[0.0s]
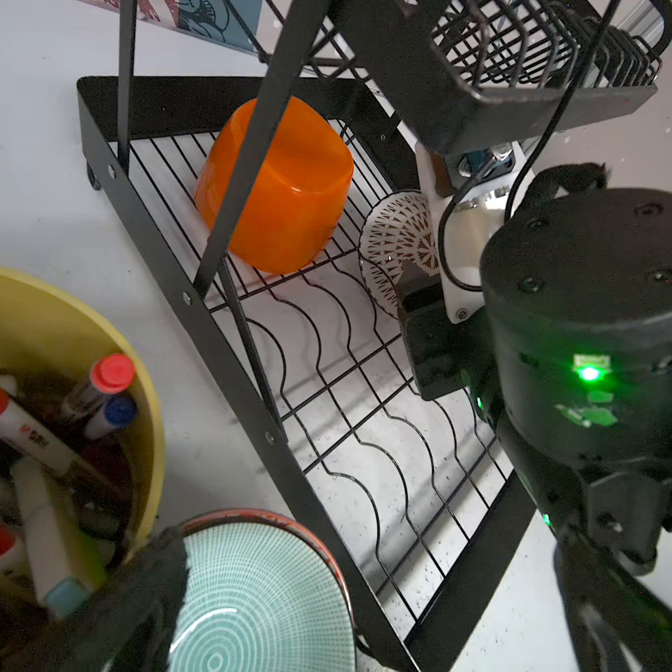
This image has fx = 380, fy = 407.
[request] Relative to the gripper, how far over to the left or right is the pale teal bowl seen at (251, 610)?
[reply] Left 6.0 centimeters
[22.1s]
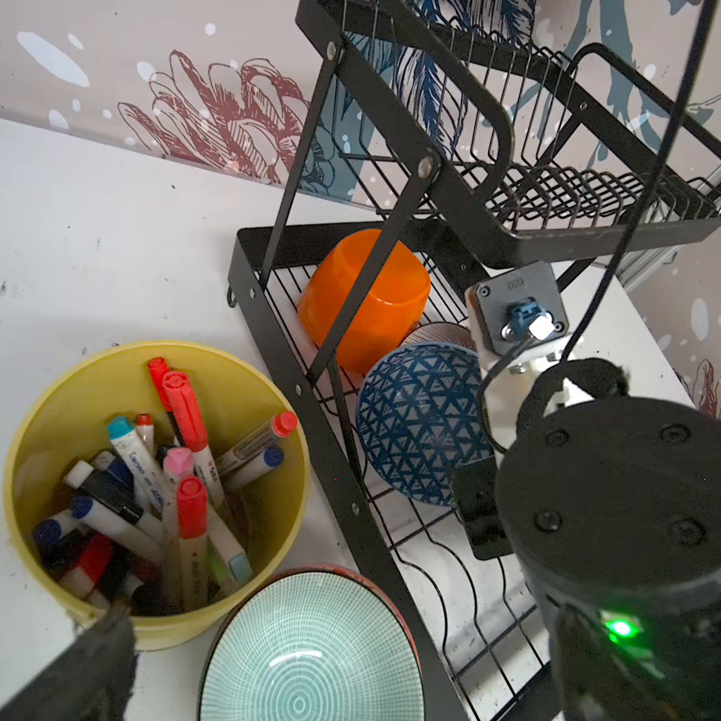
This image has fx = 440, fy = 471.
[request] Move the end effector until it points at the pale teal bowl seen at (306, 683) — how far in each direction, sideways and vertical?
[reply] Left 1.8 centimeters, down 17.6 centimeters
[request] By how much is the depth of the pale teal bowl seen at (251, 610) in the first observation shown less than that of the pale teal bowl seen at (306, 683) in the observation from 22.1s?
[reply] 5.6 centimeters
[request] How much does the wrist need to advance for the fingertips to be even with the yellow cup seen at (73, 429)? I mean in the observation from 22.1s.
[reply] Approximately 11.3 centimeters
